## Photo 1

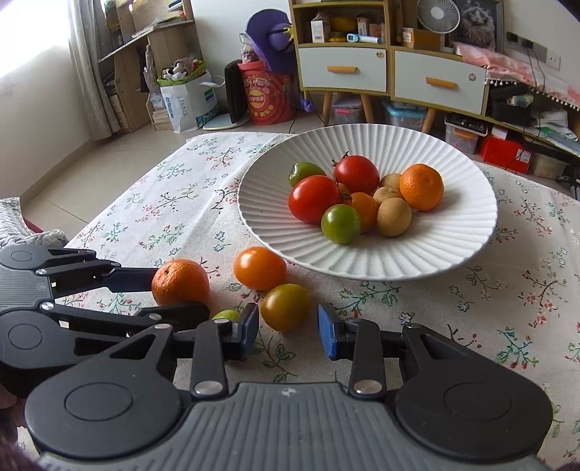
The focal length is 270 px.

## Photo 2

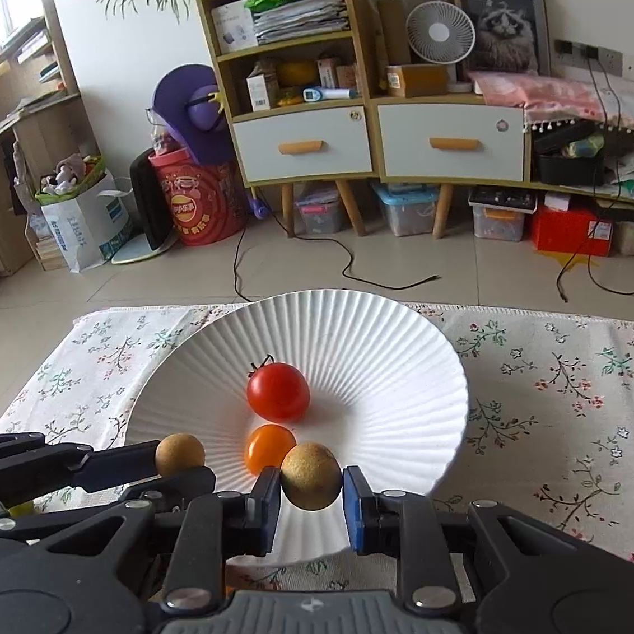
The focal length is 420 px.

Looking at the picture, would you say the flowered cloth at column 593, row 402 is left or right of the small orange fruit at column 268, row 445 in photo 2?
right
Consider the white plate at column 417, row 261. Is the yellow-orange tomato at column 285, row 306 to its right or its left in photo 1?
left
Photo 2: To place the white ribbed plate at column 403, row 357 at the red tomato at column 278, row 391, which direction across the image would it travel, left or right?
left
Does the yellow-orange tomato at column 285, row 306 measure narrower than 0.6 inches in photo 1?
no
